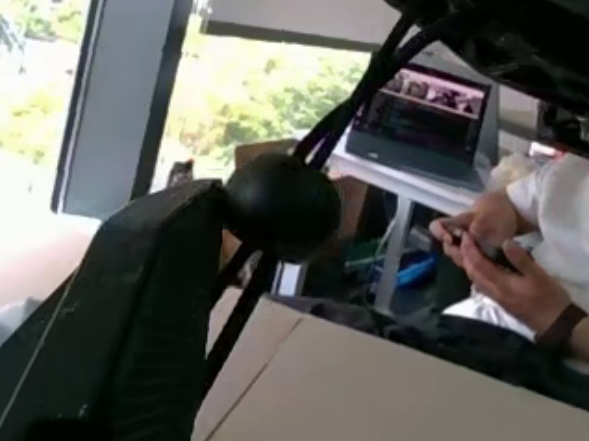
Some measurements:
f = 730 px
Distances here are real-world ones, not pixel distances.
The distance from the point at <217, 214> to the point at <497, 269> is 0.826m.
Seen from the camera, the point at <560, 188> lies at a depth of 1.025m.
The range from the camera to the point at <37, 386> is 0.066m.
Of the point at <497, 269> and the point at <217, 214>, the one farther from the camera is the point at <497, 269>.
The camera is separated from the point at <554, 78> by 0.150m.
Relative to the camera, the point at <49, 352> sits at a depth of 0.069m.
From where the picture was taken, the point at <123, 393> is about 0.067m away.
